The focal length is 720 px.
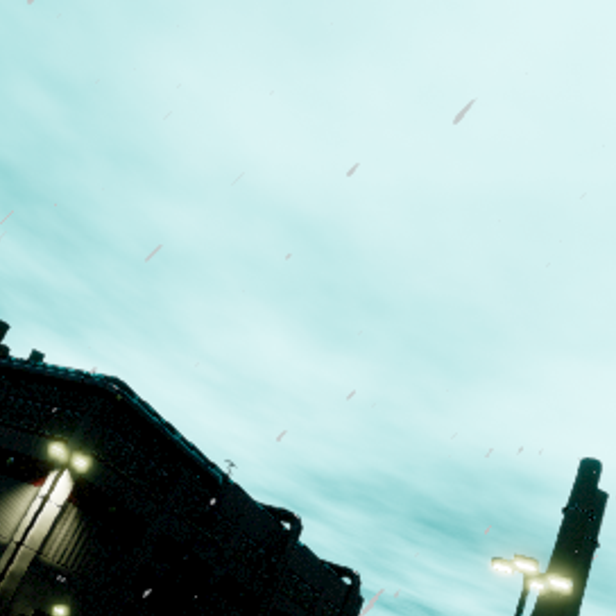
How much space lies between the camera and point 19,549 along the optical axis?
33727 mm

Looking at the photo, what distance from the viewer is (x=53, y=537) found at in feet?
119

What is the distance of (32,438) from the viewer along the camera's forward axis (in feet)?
130

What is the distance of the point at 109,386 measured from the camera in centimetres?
3807

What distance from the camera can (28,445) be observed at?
3935 centimetres

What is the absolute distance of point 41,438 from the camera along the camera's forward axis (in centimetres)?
3924

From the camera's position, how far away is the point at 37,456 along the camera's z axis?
126ft

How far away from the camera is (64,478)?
120 feet

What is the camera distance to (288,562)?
172 ft

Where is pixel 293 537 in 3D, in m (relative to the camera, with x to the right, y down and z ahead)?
(-1.18, 17.76, 52.98)
